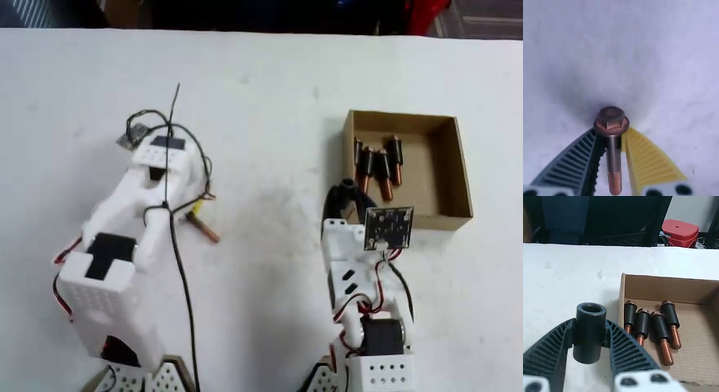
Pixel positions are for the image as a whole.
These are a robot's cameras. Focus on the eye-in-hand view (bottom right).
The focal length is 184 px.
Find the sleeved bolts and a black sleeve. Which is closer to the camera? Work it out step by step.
Sleeved bolts: pixel (642, 324), depth: about 24.1 cm
Black sleeve: pixel (590, 316), depth: about 11.9 cm
Depths: 11.9 < 24.1
Closer: black sleeve
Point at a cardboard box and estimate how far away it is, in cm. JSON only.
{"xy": [691, 288], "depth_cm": 27.3}
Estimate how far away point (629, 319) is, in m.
0.250
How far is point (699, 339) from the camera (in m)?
0.241
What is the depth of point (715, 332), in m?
0.249
